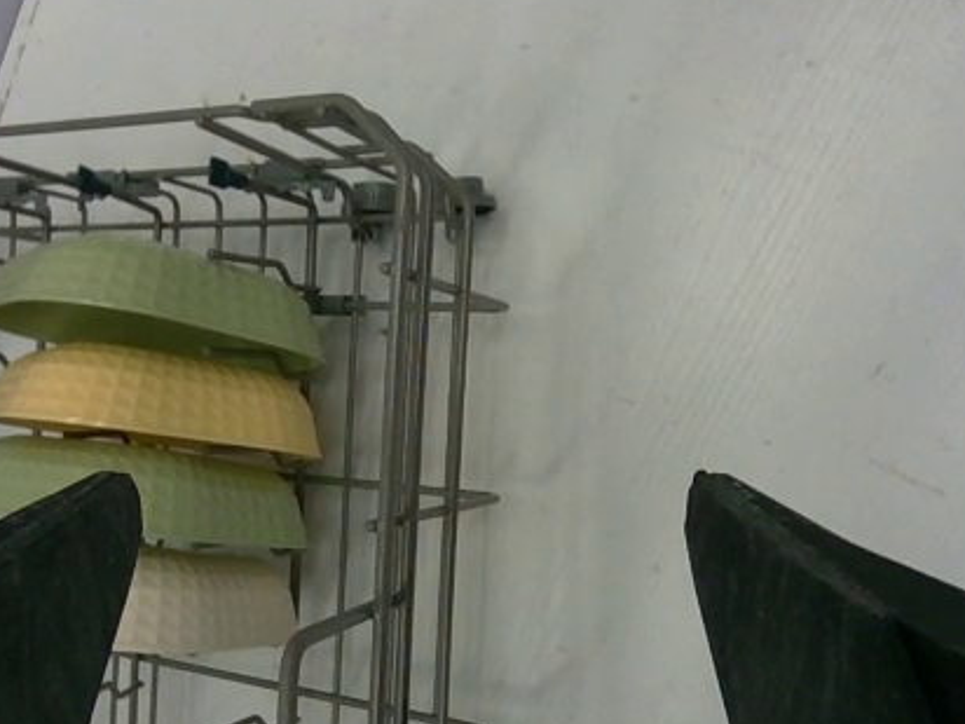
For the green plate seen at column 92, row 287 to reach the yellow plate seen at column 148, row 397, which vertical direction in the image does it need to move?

down

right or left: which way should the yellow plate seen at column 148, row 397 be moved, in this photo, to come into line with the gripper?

right

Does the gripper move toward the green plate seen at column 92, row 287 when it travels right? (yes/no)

no

